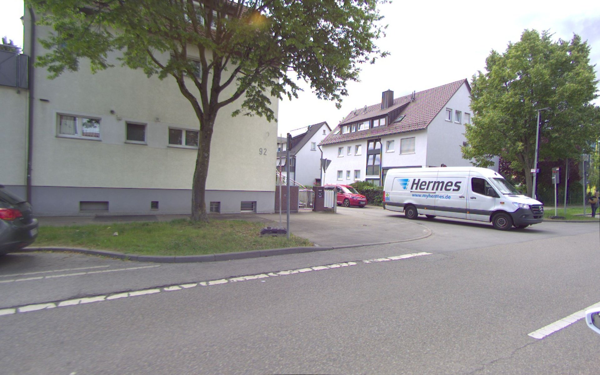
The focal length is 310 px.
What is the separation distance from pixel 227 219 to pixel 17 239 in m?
5.60

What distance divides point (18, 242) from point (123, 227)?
2827 mm

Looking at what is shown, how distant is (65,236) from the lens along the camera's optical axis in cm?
740

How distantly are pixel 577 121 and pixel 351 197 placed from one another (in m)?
14.2

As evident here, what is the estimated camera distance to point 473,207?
43.8 feet

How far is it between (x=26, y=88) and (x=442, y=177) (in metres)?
16.6

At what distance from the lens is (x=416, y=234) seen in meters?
9.93

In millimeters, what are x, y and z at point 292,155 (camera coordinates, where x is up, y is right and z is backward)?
(5135, -1581, -47983)

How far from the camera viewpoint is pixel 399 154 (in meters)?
29.6

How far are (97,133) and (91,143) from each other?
1.67 ft

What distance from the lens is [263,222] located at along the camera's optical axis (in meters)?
10.9

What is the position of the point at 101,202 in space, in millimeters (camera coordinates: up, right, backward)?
(-458, -7558, -11578)

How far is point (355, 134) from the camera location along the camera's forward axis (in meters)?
34.6

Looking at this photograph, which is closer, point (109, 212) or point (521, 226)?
point (109, 212)

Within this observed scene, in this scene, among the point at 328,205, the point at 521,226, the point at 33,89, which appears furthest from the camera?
the point at 328,205

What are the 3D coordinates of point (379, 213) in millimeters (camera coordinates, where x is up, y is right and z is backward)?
(-1302, 4359, -17261)

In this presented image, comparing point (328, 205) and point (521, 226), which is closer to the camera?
point (521, 226)

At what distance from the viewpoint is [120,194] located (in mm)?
11609

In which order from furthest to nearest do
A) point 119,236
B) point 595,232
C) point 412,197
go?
point 412,197 → point 595,232 → point 119,236

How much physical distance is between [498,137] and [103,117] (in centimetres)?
2069

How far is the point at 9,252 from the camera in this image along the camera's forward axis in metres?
6.28

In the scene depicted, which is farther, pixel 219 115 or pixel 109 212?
pixel 219 115

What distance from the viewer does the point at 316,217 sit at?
13.2 meters
